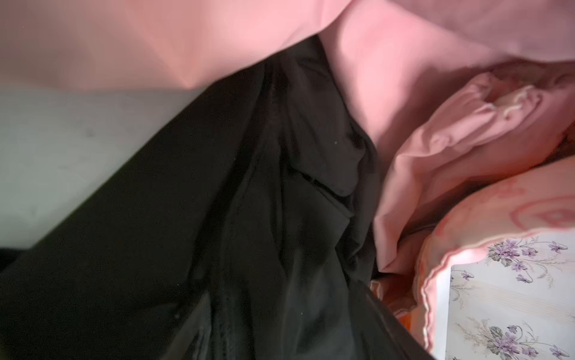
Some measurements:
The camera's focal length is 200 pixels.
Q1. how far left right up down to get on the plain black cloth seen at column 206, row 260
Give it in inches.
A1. left: 1.1 and up: 1.0

